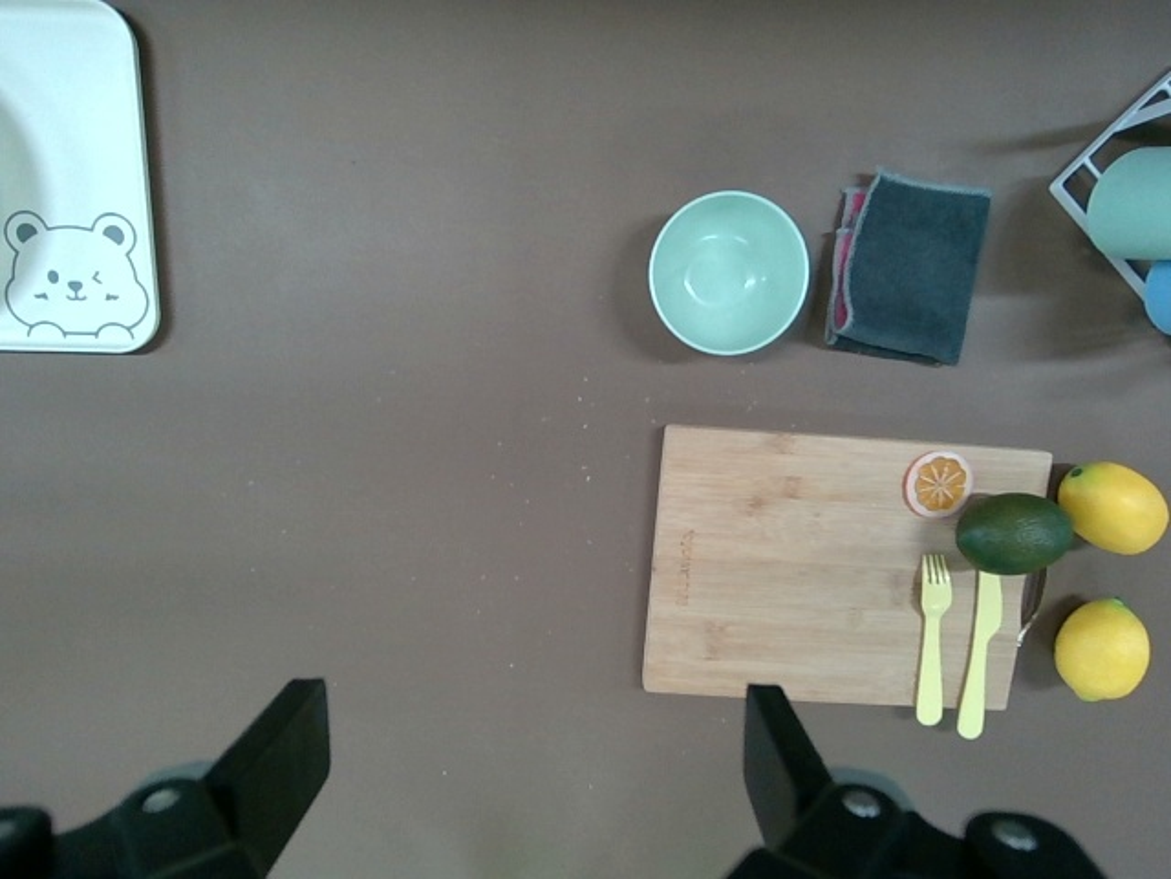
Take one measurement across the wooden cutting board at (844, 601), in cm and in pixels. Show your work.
Real size ≈ 23.6 cm
Edge pixels: (838, 701), (855, 438)
Size in pixels = √((855 − 838)² + (701 − 438)²) = 264 px
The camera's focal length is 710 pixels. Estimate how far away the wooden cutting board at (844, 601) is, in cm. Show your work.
Depth = focal length × real size / size in pixels = 710 × 23.6 / 264 = 63.5 cm
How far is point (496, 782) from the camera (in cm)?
65.5
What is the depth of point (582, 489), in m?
0.607
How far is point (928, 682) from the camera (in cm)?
61.8
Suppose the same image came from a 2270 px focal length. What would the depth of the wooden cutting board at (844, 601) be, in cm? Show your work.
Depth = focal length × real size / size in pixels = 2270 × 23.6 / 264 = 202.9 cm
